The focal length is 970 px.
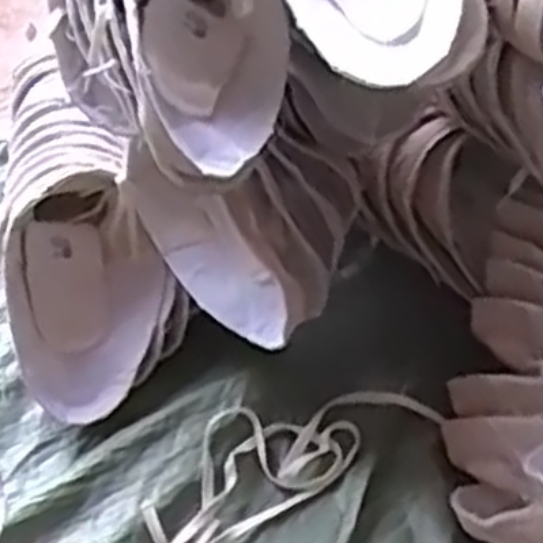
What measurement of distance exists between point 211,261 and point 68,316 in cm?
14.7

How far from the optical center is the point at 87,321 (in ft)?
3.053

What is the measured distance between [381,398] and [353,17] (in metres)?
0.365

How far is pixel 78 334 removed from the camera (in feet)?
3.011

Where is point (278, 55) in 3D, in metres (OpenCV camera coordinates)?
(0.006, -0.173, 0.763)

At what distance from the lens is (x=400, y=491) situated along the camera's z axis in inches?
33.08

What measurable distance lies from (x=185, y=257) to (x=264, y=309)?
10.0 cm

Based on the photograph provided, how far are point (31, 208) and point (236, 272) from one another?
0.199 metres

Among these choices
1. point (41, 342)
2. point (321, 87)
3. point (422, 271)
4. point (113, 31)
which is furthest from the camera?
point (422, 271)

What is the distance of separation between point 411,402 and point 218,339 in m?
0.203

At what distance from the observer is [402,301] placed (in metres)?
0.988

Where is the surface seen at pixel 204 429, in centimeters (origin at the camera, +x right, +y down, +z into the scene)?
(-5.9, 13.8, 87.1)

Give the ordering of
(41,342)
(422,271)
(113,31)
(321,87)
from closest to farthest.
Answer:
(113,31), (321,87), (41,342), (422,271)

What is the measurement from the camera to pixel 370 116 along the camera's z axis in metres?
0.751

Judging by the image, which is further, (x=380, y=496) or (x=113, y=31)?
(x=380, y=496)

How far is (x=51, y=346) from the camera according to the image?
2.970 feet

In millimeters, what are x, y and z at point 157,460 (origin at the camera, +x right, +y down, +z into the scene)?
(-99, 161, 849)

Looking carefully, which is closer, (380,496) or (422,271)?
(380,496)

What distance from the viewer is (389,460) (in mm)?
868

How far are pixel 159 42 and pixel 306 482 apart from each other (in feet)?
1.303

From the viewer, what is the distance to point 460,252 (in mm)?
964

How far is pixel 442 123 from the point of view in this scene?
38.56 inches

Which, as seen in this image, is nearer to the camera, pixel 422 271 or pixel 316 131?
pixel 316 131
